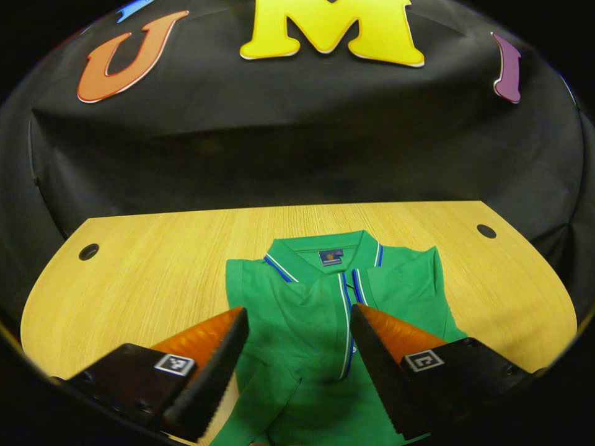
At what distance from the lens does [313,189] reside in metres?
0.373

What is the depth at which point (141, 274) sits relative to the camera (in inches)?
8.30

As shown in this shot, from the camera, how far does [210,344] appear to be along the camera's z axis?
82 millimetres

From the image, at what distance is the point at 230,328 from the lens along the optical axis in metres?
0.103

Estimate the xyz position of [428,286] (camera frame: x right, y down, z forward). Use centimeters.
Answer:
(15.1, 8.3, 18.2)

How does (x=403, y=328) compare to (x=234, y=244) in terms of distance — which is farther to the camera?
(x=234, y=244)

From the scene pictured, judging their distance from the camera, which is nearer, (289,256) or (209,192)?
(289,256)

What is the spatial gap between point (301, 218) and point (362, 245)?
0.389 ft

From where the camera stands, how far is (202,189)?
0.362 m

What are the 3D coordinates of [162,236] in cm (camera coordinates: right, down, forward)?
(-23.1, 2.5, 28.3)

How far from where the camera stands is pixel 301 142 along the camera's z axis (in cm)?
30.9

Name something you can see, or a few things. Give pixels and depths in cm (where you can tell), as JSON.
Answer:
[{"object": "green shirt", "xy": [304, 322]}, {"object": "collar", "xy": [328, 254], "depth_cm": 25.9}]

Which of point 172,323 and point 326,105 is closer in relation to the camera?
point 172,323

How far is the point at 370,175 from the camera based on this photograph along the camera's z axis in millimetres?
350

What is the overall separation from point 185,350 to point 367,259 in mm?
215

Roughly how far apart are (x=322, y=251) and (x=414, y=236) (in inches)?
5.82

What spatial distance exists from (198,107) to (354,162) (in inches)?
11.77

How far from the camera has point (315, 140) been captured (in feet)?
1.000
